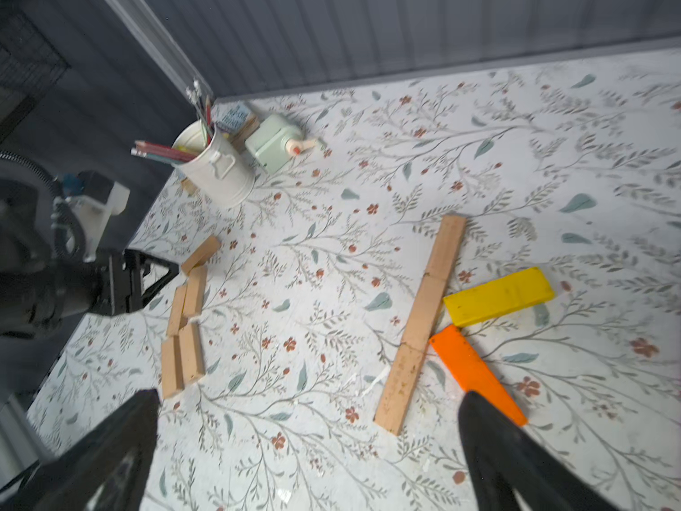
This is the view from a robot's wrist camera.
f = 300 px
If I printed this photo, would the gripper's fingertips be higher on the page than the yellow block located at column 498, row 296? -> No.
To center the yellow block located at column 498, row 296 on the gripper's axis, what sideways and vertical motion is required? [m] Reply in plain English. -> It's 0.183 m right and 0.094 m down.
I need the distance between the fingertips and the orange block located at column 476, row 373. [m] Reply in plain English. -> approx 0.244 m
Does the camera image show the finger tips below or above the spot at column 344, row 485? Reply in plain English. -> In the camera image, the finger tips are above the spot at column 344, row 485.
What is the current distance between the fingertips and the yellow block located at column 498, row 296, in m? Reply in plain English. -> Something like 0.273 m.
